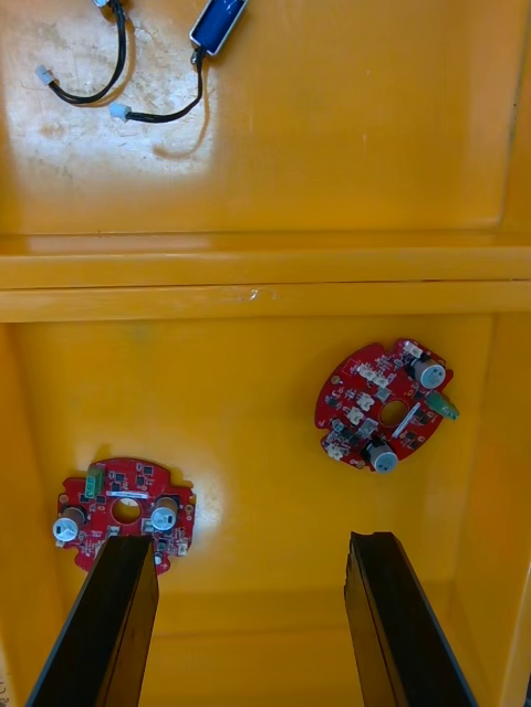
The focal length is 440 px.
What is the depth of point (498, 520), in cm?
27.8
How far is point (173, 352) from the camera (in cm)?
26.8
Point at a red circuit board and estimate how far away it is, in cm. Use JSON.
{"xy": [141, 482], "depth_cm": 29.1}
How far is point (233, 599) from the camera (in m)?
0.33
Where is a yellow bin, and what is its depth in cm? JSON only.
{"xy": [205, 298], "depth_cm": 19.7}
